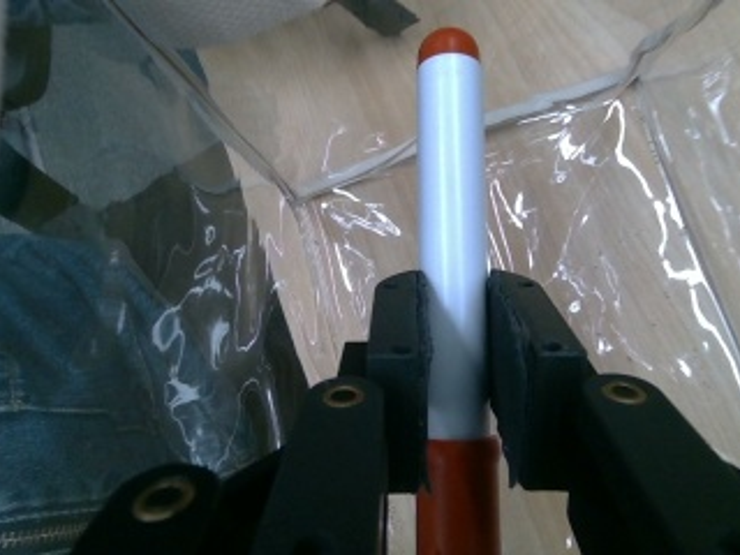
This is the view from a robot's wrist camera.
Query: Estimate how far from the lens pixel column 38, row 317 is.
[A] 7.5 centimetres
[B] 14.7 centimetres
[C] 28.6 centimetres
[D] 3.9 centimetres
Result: [C] 28.6 centimetres
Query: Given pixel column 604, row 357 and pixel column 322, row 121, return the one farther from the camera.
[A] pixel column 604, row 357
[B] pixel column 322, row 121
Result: [B] pixel column 322, row 121
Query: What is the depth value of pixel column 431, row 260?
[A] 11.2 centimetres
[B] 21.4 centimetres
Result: [A] 11.2 centimetres
